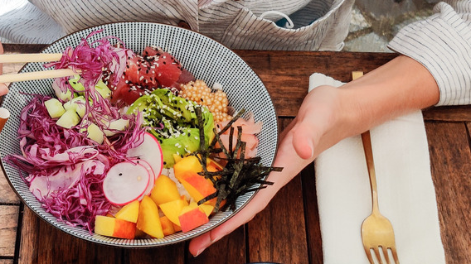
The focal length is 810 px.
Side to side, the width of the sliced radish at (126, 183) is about 4 centimetres.
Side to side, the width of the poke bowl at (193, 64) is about 24 centimetres.
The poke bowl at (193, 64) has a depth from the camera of 73 centimetres.
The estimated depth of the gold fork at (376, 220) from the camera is 68 centimetres.
